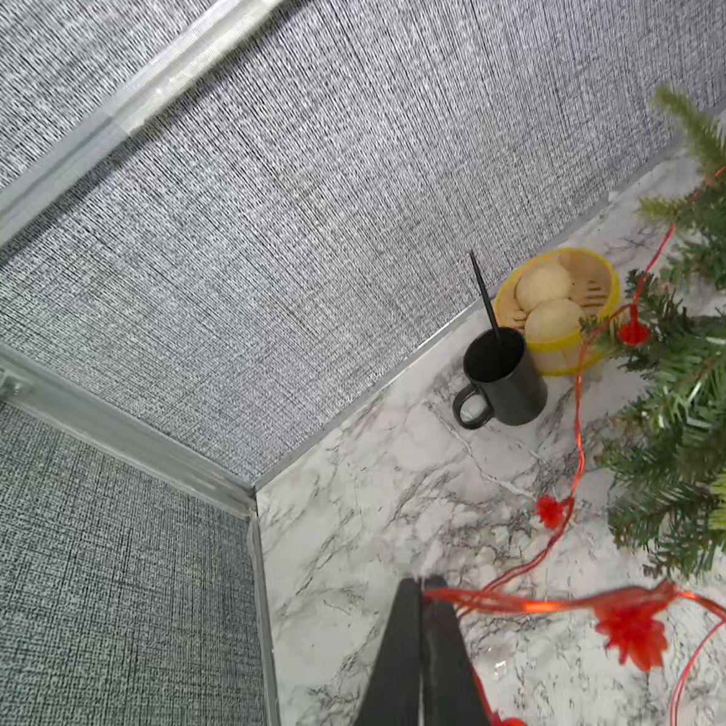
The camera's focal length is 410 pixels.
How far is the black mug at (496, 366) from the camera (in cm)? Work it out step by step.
Real size: about 10.5 cm
Edge pixels: (493, 332), (502, 421)
Size in pixels = sqrt((502 - 493)^2 + (421 - 332)^2) = 89 px
Distance = focal length * real size / size in pixels = 410 * 10.5 / 89 = 48.4 cm
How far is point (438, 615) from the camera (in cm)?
7.7
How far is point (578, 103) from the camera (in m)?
0.62
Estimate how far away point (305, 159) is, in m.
0.53
